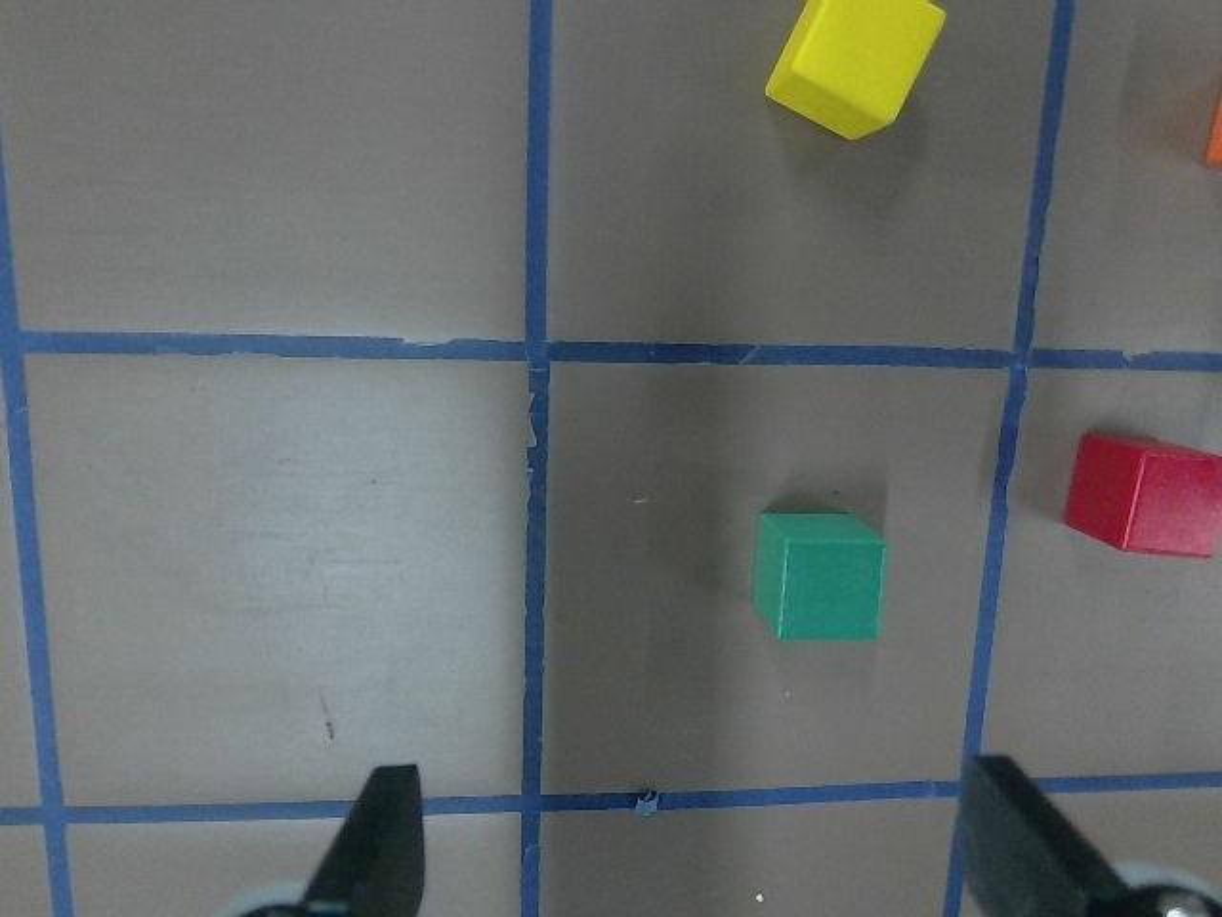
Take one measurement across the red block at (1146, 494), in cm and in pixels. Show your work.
Real size ≈ 5.3 cm
Edges: (1140, 550), (1152, 440)
Size in the image = √((1152 - 1140)² + (550 - 440)²) = 111 px
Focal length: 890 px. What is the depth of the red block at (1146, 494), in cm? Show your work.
Depth = focal length × real size / size in the image = 890 × 5.3 / 111 = 42.5 cm
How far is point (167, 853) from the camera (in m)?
0.455
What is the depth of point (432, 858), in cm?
47.0
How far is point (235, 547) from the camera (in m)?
0.427
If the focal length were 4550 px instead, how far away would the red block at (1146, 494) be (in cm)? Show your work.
Depth = focal length × real size / size in the image = 4550 × 5.3 / 111 = 217.3 cm
